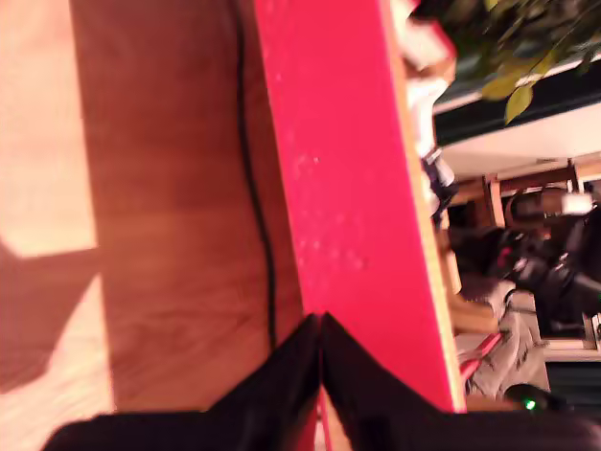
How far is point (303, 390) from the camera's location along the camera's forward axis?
93mm

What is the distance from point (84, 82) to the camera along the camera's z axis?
238 millimetres

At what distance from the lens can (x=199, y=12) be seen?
31.8 centimetres

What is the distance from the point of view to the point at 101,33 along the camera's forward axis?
0.250 metres

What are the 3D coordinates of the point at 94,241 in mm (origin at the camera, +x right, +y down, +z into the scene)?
(-107, 9, 229)

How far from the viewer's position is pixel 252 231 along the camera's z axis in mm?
330

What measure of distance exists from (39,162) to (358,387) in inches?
7.75

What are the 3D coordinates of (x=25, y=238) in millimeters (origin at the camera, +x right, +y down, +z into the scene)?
(-126, 6, 203)

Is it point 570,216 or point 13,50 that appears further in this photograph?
point 570,216

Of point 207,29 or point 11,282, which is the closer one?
point 11,282

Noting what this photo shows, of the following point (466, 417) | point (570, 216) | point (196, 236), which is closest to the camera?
point (466, 417)

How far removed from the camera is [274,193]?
1.180ft

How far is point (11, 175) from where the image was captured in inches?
7.96

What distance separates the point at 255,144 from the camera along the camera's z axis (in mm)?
348

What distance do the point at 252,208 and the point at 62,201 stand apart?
0.461 ft

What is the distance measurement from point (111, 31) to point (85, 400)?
203 mm

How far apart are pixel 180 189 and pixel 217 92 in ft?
0.281

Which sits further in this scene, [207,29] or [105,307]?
[207,29]

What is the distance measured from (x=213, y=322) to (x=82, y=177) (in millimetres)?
119

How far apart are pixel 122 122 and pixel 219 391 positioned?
0.177 m

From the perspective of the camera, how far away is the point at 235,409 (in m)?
0.079

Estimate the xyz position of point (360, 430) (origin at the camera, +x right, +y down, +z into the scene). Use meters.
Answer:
(0.010, 0.035, 0.073)

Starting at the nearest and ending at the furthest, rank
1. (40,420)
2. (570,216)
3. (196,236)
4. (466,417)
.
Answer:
1. (466,417)
2. (40,420)
3. (196,236)
4. (570,216)
